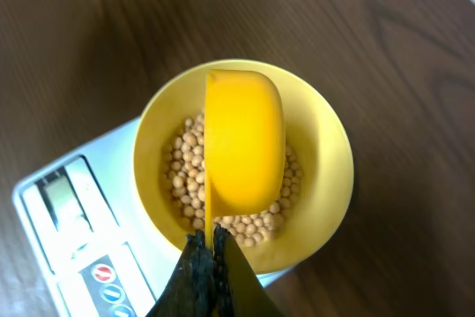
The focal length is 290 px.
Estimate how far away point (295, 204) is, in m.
0.18
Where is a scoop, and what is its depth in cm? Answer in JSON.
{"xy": [245, 132], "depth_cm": 10.2}
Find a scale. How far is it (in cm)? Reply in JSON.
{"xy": [106, 256], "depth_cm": 19.6}
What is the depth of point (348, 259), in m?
0.22
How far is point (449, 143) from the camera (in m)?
0.26
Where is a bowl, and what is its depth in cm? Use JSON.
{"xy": [315, 135], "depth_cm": 17.1}
